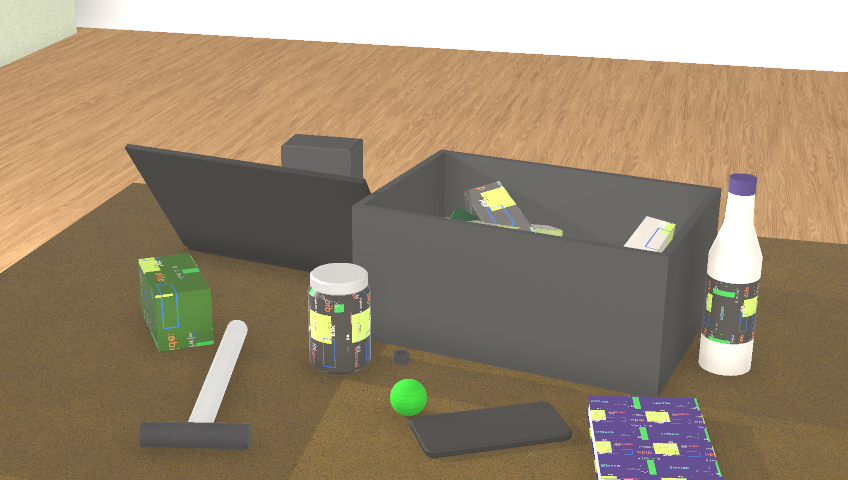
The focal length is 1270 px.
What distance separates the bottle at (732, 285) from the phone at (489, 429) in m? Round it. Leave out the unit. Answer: 0.3
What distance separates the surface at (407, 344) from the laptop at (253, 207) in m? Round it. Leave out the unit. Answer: 0.3
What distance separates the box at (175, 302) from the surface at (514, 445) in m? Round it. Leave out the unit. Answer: 0.5
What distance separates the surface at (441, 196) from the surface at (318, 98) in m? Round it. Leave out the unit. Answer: 3.6
